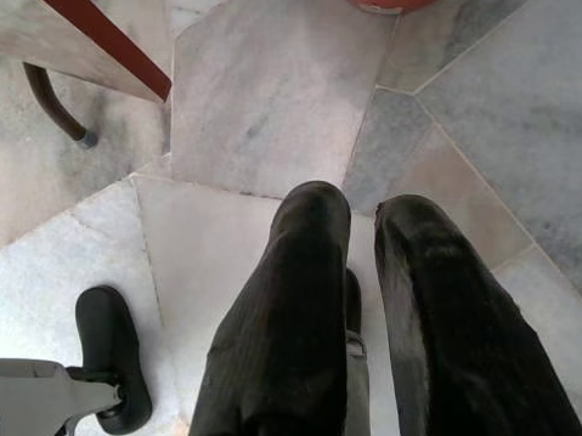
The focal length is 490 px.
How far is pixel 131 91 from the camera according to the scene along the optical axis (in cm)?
40.5

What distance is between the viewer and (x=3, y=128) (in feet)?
2.317

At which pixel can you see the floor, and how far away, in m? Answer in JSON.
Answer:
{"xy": [284, 80], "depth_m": 0.663}

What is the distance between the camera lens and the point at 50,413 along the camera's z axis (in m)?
0.471

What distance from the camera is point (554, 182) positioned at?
0.624 m

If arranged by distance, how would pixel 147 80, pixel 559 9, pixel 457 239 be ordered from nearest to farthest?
pixel 457 239 → pixel 147 80 → pixel 559 9

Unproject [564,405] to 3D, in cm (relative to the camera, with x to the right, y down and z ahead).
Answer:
(3.5, 2.4, 6.1)

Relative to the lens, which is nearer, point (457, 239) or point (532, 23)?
point (457, 239)

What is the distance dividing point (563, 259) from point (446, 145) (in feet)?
0.708

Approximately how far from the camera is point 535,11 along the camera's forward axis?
624mm

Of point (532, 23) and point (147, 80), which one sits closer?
point (147, 80)

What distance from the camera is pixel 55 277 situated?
2.293 feet

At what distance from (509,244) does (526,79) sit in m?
0.225

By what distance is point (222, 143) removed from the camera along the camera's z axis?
0.672 meters

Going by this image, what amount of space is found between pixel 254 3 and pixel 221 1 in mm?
46

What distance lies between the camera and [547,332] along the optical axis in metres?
0.629

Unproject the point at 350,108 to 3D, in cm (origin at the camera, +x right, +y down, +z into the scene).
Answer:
(8.1, -14.9, 65.3)

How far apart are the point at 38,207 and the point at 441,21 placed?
0.614m
